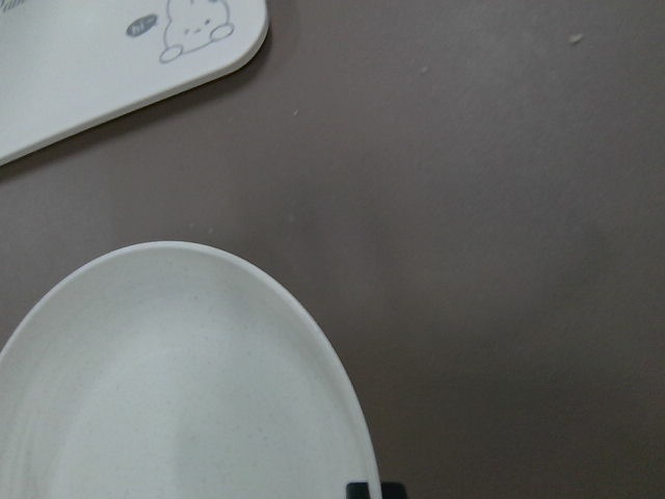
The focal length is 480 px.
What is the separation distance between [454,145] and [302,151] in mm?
86

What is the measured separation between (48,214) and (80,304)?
0.168 m

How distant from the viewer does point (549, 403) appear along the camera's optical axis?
0.205 metres

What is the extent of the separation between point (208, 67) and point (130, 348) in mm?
194

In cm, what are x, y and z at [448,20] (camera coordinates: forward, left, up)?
(27.2, -6.5, 12.9)

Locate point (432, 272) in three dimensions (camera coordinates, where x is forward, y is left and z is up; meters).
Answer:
(0.236, -0.049, -0.012)

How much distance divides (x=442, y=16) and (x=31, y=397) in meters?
0.284

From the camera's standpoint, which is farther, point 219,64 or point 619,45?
point 219,64

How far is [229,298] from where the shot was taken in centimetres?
19.9

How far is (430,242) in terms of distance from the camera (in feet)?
0.789

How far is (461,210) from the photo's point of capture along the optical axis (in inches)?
9.43

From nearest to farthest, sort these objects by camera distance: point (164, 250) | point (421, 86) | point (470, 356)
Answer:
point (164, 250) < point (470, 356) < point (421, 86)

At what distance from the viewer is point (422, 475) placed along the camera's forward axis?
0.213m

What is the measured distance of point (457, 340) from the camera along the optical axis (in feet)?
0.734

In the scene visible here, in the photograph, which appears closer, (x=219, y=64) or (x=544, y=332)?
(x=544, y=332)

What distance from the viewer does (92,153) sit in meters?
0.338

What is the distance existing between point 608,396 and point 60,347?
0.233 metres

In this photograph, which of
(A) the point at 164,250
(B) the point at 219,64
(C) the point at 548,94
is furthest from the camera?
(B) the point at 219,64

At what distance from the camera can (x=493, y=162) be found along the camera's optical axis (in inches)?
9.48

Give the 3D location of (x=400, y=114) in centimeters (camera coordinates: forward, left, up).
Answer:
(26.5, -3.7, 7.4)

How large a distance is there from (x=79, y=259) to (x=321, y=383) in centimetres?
21.2

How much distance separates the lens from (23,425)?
0.679 feet

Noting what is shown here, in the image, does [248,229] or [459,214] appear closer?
[459,214]
